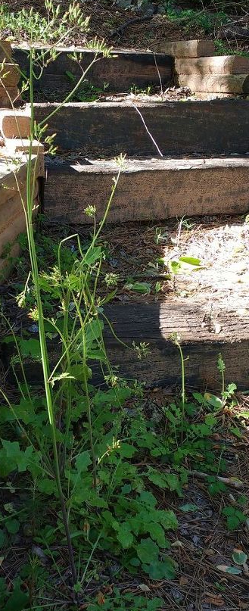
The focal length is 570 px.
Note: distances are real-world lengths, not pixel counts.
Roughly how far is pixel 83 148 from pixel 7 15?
2.22 metres

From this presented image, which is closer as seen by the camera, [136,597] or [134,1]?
[136,597]

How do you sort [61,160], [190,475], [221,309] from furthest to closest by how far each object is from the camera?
1. [61,160]
2. [221,309]
3. [190,475]

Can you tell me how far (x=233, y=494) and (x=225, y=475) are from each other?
0.28 feet

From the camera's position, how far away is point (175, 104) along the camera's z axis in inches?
146

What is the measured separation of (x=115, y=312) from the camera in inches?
93.9

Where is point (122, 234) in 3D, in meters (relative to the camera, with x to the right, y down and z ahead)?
(-0.01, -0.40, 3.18)

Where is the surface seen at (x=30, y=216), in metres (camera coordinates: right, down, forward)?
(-0.23, -0.22, 1.37)

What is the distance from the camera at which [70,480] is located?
168cm

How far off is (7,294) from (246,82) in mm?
2727

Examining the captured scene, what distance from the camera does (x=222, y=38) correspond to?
5.53 m

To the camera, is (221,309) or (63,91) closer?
(221,309)

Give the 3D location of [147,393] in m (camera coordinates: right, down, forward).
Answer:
(0.10, 0.36, 2.30)

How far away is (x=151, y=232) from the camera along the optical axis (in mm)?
3250

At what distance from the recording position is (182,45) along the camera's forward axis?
4593mm

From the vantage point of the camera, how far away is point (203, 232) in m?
3.26

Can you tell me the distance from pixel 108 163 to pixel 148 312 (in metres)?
1.28

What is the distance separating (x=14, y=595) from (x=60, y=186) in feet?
7.03

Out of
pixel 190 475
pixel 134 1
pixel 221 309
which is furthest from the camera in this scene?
pixel 134 1

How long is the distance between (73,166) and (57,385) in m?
1.58

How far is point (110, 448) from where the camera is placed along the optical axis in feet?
5.04

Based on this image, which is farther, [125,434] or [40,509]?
[125,434]

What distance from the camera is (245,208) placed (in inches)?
138
